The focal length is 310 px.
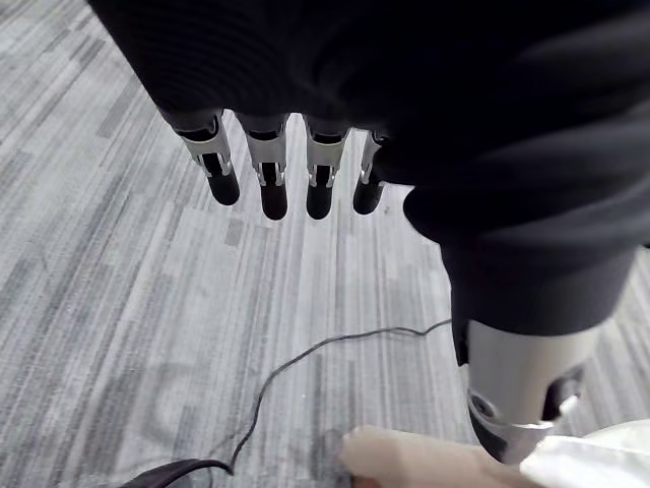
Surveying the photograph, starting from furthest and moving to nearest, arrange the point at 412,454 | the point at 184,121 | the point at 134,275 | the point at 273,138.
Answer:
the point at 134,275 > the point at 412,454 > the point at 273,138 > the point at 184,121

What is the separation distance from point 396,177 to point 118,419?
0.563 meters

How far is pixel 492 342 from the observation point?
0.071 metres

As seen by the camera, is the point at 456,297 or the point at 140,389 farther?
the point at 140,389

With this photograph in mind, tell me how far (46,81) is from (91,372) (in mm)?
678

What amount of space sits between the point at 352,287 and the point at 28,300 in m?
0.567

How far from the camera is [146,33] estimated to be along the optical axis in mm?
63

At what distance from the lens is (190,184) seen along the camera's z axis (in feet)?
2.253

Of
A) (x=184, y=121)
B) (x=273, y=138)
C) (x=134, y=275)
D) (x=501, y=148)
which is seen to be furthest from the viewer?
(x=134, y=275)

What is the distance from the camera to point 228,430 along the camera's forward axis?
1.589 ft

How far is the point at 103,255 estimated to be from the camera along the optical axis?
0.555 meters

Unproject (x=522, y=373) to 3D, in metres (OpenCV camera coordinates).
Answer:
(0.043, 0.027, 0.070)

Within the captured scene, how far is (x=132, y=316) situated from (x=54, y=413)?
15.8 cm

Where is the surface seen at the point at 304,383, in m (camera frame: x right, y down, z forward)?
(-0.052, 0.235, 0.559)

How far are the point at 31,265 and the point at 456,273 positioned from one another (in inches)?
27.06

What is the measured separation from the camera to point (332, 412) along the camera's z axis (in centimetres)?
54.6

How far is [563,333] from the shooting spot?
0.061 metres

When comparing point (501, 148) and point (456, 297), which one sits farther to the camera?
point (456, 297)

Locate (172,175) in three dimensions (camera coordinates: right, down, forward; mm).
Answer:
(-355, -173, 682)

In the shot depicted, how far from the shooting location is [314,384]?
22.16 inches

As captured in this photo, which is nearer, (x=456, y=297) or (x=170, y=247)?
(x=456, y=297)

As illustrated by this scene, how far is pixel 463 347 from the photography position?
0.266 ft

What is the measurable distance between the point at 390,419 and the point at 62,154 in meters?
0.834
